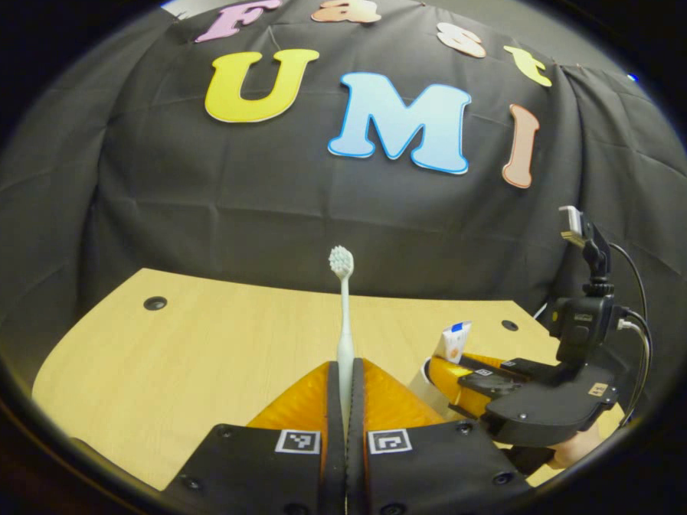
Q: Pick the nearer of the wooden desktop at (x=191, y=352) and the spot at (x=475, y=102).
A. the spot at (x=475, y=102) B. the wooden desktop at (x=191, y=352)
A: B.
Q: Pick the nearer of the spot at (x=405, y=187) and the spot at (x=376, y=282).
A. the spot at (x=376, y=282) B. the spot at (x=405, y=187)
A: B.
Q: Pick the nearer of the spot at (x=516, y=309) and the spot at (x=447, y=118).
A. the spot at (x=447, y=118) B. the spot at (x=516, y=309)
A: A.
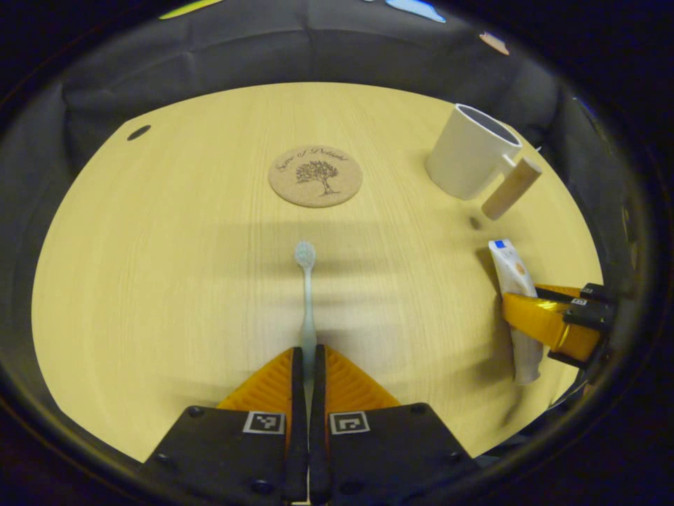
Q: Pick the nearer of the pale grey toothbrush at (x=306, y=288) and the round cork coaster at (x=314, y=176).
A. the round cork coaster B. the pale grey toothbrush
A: B.
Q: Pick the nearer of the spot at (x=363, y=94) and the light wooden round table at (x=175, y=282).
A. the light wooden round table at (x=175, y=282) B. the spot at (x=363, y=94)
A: A.
